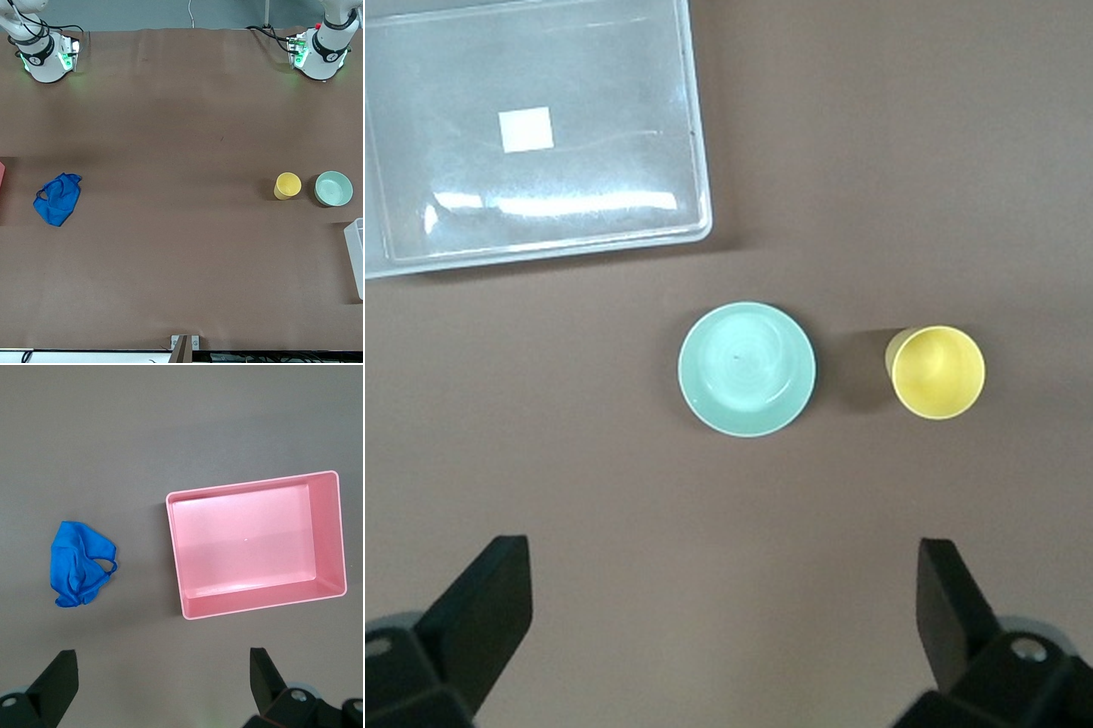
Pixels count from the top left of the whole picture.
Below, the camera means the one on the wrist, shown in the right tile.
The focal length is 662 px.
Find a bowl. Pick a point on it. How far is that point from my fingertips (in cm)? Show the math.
Where the fingertips would meet: pixel (723, 578), depth ≈ 16.4 cm
Bowl: pixel (745, 369), depth ≈ 61.7 cm
Ahead = object depth − fingertip depth = 61.7 − 16.4 = 45.3 cm
Right of the fingertips ≈ -0.8 cm
Down from the fingertips ≈ -2.4 cm
Total distance = √(ahead² + right² + down²) = √(45.3² + (-0.8)² + (-2.4)²) = 45.4 cm
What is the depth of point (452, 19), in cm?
58.0
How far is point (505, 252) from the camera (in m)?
0.60
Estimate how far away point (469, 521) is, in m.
0.63
